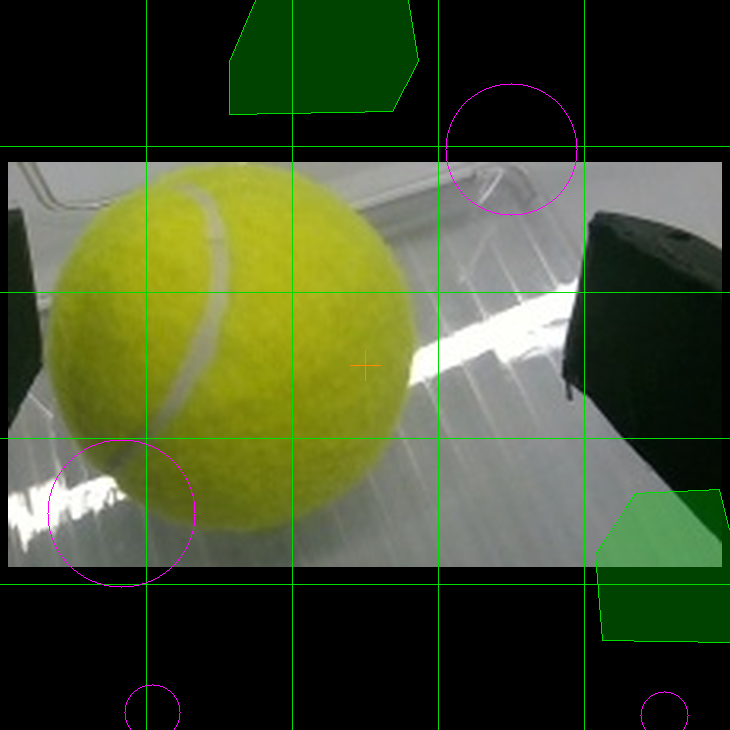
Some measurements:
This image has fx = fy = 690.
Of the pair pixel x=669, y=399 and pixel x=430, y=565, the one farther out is pixel x=430, y=565.
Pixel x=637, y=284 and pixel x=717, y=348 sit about 1.3 centimeters from each other.
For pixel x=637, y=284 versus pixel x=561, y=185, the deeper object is pixel x=561, y=185.
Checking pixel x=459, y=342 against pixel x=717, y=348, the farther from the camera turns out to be pixel x=459, y=342.
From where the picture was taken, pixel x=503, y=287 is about 18.0 centimeters away.
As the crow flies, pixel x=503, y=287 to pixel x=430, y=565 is 7.0 centimeters.
